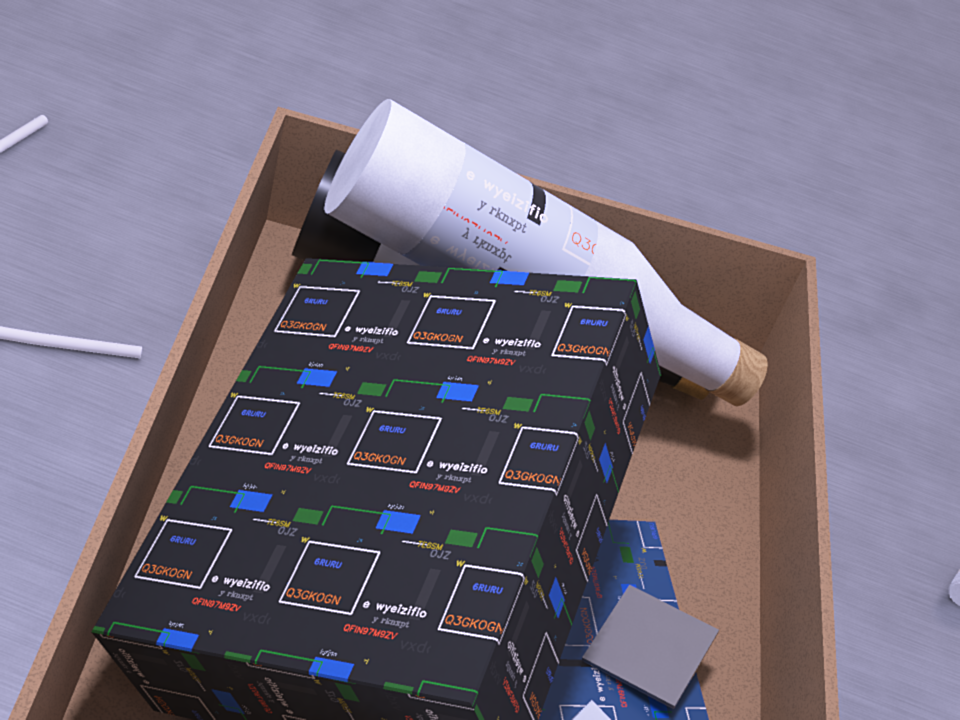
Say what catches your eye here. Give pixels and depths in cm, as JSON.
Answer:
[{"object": "tile", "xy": [651, 646], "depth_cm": 66.8}, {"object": "bottle", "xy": [516, 231], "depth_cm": 69.3}]

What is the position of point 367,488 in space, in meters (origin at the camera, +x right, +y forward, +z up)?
(-0.043, 0.580, -0.049)

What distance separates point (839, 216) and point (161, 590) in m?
0.580

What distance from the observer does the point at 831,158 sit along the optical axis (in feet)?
3.417

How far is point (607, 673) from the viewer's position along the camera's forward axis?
2.168ft

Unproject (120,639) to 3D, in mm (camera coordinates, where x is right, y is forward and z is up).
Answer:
(-134, 563, -104)

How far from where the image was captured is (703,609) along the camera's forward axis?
2.349ft

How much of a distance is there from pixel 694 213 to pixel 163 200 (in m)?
0.331

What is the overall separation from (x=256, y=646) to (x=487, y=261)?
229 mm

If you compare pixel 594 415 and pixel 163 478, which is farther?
pixel 163 478

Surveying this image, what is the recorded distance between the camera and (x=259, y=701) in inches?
22.16

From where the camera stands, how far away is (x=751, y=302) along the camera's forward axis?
839 mm

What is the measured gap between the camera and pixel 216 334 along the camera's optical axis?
758 mm

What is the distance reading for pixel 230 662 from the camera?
54.4 cm

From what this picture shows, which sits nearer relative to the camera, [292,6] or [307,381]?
[307,381]

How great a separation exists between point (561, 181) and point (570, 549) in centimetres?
41.3

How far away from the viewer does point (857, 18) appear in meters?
1.204
